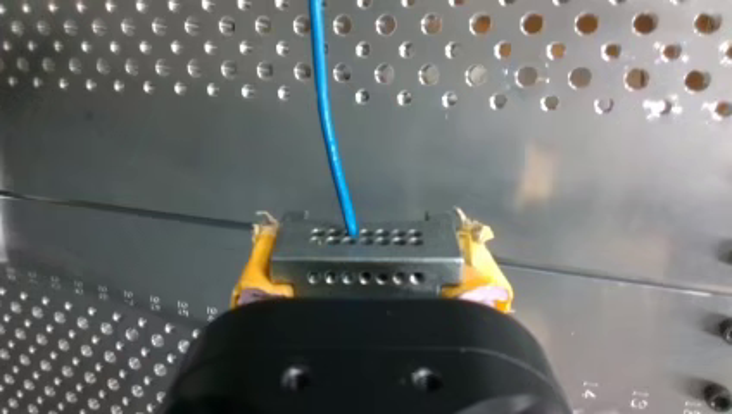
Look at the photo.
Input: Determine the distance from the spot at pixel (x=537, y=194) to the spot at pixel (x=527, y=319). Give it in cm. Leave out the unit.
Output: 5.8
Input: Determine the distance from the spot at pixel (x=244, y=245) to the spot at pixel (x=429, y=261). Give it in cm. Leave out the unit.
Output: 18.5
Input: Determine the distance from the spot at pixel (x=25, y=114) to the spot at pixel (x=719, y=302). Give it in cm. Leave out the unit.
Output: 37.1
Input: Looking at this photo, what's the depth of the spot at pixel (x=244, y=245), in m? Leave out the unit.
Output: 0.278
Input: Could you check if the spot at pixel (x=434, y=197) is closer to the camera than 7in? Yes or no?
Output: No.
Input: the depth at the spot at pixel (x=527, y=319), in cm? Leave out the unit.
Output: 23.5
